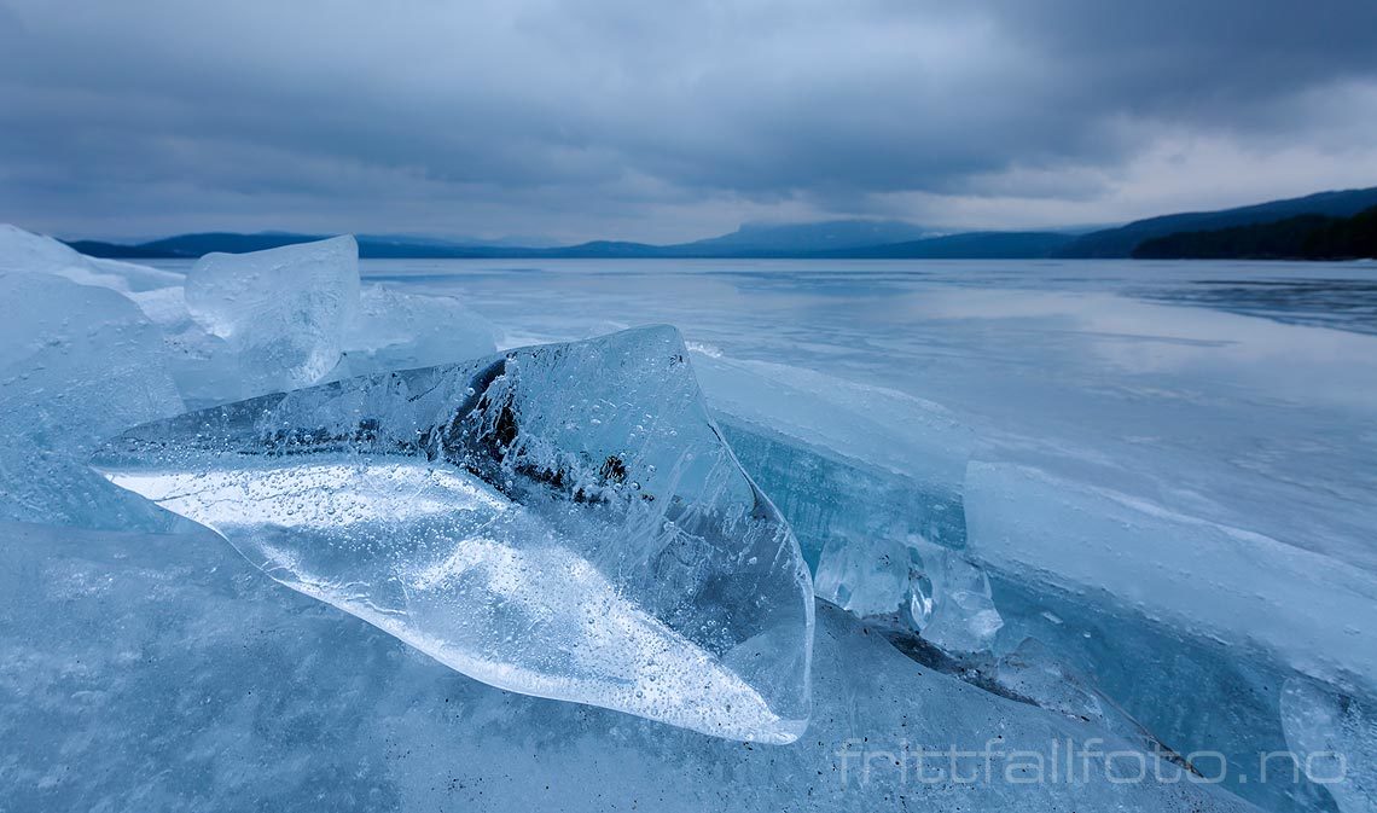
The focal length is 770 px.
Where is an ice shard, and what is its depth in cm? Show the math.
Location: (518, 526)
Edges: (110, 442), (809, 608)
Span in pixels = √((809 − 110)² + (608 − 442)²) = 718 px
Actual span ≈ 60.0 cm
Distance = focal length × actual span / span in pixels = 770 × 60.0 / 718 = 64.3 cm
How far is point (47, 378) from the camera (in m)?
0.746
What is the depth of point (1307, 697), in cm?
62.7
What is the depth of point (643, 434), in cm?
68.1
